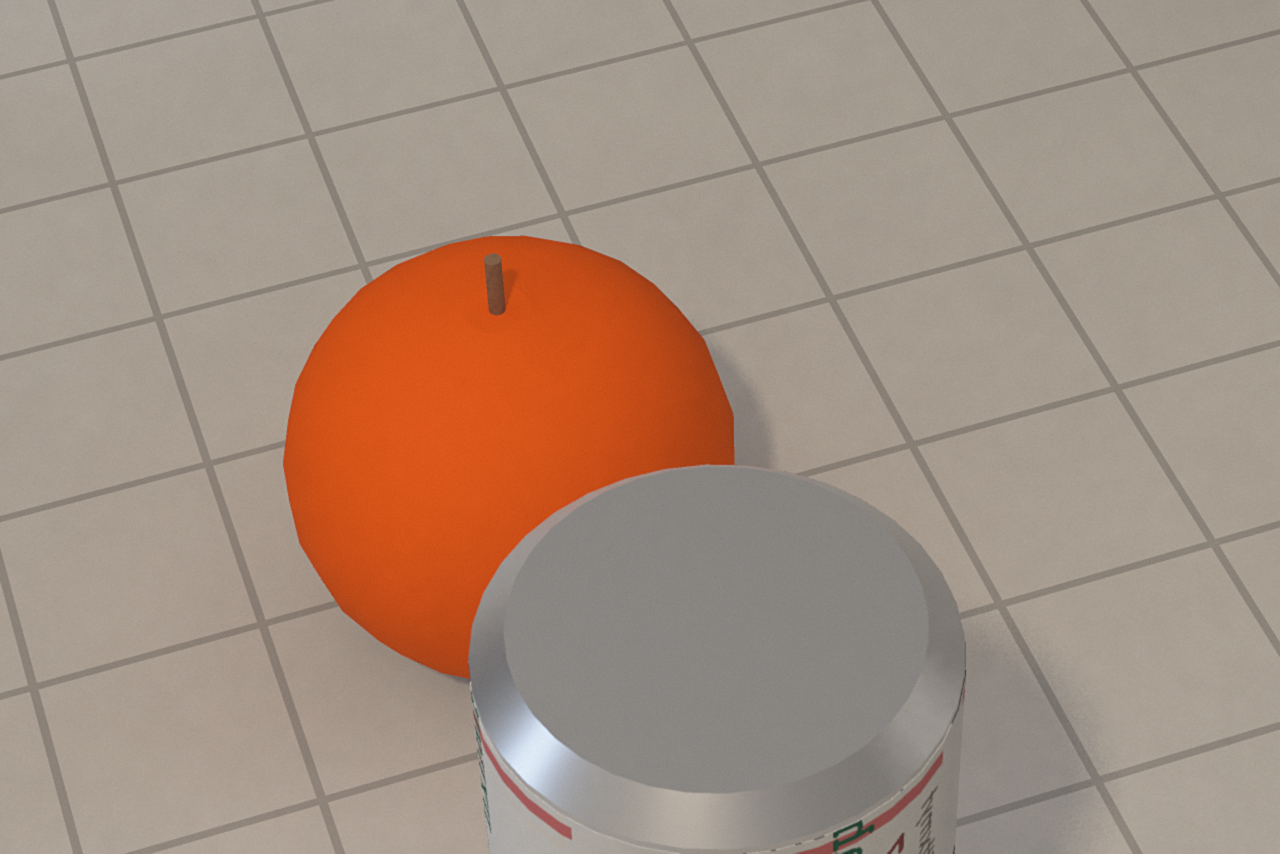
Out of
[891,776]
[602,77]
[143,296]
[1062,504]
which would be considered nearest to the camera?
[891,776]

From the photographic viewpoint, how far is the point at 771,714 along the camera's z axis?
0.331 metres

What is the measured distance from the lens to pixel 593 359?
18.48 inches

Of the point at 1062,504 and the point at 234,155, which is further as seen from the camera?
the point at 234,155

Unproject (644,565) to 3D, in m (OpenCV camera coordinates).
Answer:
(0.000, 0.015, 0.345)

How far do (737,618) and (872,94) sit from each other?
0.905ft

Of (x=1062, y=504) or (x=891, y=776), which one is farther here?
(x=1062, y=504)

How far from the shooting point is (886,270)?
56.8cm

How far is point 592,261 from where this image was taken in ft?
1.597

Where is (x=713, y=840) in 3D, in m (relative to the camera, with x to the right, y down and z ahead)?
(0.007, 0.042, 0.324)

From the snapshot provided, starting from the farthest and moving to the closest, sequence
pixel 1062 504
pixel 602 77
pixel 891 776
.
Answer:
pixel 602 77
pixel 1062 504
pixel 891 776

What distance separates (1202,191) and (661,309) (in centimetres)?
13.9

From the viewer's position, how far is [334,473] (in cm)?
47.2

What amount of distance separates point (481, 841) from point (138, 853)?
0.171ft

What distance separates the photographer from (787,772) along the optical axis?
326mm

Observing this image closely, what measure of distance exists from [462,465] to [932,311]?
127 mm

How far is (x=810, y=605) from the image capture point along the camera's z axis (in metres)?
0.341

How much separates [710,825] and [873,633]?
29 millimetres

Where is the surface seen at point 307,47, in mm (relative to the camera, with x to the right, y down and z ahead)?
(-64, -73, 616)

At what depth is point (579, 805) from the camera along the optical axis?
1.075ft

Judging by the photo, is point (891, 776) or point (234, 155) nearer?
point (891, 776)

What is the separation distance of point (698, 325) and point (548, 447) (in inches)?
4.04

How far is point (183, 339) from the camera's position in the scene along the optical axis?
56.2cm
